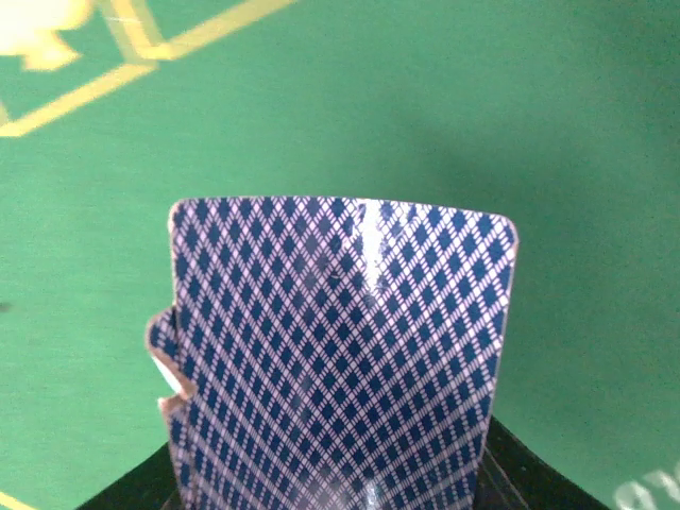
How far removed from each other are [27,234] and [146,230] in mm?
33

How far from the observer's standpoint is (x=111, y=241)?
11.1 centimetres

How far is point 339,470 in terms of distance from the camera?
0.068 metres

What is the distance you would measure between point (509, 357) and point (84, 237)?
12.1 centimetres

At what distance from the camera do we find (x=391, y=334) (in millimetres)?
63

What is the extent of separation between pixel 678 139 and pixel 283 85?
100 mm

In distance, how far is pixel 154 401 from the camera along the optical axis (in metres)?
0.119

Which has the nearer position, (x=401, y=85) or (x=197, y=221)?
(x=197, y=221)

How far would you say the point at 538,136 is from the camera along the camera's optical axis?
10.4cm

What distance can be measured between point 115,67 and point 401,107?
0.073 meters

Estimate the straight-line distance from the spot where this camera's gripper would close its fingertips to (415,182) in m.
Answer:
0.057

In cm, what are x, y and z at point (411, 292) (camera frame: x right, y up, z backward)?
(1.1, -0.6, -6.0)

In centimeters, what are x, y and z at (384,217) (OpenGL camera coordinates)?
(0.7, 0.5, -6.0)

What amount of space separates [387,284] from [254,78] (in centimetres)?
7.0

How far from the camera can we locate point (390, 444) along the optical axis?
0.066 metres

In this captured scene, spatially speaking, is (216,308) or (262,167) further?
(262,167)

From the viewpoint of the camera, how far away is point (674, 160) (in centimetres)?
10.4

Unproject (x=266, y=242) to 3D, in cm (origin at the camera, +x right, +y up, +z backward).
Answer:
(-1.1, 0.2, -6.2)

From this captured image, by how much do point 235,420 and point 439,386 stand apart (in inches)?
1.24

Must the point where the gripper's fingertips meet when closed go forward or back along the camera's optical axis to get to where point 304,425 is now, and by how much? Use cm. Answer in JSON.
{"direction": "back", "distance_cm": 2.9}

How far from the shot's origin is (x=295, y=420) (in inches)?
2.60

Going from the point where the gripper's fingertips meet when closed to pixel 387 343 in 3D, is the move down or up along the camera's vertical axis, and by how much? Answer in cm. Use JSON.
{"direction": "up", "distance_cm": 2.1}

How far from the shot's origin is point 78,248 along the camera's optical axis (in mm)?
112

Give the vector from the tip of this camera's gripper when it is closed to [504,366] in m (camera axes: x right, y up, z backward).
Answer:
(0.045, 0.004, -0.019)

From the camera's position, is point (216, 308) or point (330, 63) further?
point (330, 63)
